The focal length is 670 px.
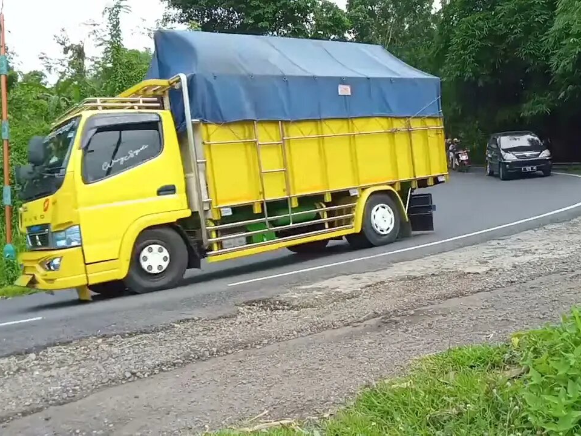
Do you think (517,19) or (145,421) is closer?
(145,421)

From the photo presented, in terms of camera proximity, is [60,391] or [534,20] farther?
[534,20]

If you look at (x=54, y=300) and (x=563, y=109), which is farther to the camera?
(x=563, y=109)

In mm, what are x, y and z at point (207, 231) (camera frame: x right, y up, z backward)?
(-1115, -176, -9018)

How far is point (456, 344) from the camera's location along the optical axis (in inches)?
194

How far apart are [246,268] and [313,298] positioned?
11.1ft

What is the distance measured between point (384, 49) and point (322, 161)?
3679mm

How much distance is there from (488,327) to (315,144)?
5.40 m

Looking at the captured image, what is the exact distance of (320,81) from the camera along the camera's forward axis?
10.2m

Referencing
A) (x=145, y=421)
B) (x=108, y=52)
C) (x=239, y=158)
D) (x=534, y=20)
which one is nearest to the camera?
(x=145, y=421)

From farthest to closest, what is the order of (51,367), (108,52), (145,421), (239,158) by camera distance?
(108,52), (239,158), (51,367), (145,421)

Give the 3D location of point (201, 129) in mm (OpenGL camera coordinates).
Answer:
(-1186, 1186, -8940)

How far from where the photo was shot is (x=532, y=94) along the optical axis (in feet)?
91.7

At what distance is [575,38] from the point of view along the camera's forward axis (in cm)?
2207

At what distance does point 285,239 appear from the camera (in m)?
9.86

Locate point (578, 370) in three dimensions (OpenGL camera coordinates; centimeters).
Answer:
(148, -78, -344)

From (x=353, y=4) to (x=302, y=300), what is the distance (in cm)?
3716

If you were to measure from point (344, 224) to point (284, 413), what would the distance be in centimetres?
671

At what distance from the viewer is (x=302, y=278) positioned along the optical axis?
8220 mm

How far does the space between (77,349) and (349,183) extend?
225 inches

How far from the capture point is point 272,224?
32.3 feet

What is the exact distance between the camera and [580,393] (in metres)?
3.30

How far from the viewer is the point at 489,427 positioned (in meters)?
3.47
